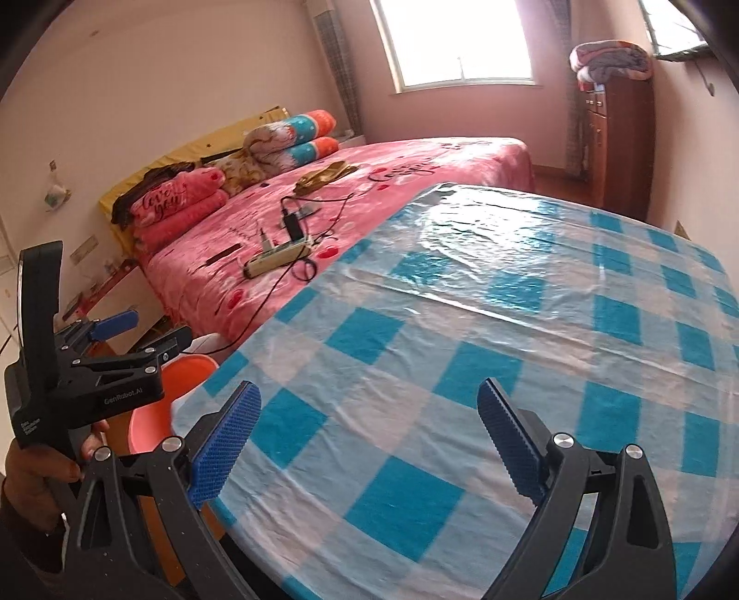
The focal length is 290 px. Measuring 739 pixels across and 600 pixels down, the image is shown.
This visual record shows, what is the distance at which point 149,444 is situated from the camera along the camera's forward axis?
1.063 ft

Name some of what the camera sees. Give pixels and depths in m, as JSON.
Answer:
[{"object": "blue-and-white checked tablecloth", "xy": [462, 332], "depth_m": 0.239}, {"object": "bucket", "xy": [153, 416], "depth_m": 0.369}]

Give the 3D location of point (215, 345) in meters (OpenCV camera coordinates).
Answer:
(-0.335, 0.085, 0.543)

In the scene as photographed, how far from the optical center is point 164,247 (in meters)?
1.346

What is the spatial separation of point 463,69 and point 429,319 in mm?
2869

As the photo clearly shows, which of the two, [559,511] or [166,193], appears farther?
[166,193]

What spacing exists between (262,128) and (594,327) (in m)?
2.232

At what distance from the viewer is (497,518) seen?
0.399 feet

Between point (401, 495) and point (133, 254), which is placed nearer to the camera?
point (401, 495)

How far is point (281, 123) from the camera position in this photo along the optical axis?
169.7 centimetres

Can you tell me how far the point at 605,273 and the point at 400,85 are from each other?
3.023 m

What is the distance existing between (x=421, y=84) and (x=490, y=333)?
2999 millimetres

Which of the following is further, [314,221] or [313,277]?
[314,221]

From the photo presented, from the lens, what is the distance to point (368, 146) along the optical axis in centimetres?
190.6

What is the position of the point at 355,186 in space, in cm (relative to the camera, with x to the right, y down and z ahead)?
(-6.1, -44.9, 100.8)

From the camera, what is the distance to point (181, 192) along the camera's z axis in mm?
1305

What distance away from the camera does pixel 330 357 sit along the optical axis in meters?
0.250

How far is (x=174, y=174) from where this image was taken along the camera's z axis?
1.351 m
